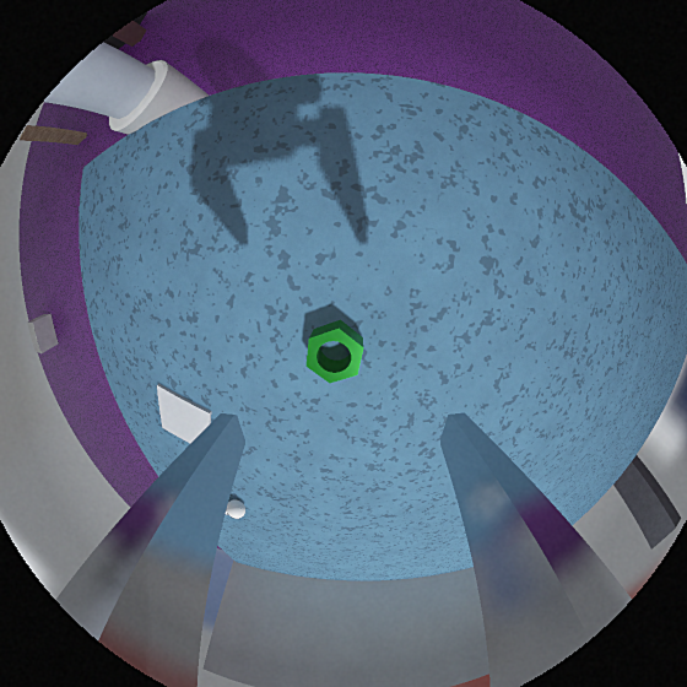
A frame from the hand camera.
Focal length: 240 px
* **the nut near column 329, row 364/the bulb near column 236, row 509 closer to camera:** the nut
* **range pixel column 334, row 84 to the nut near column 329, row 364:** 22.7 centimeters
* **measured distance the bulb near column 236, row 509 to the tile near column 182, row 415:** 17.8 centimeters
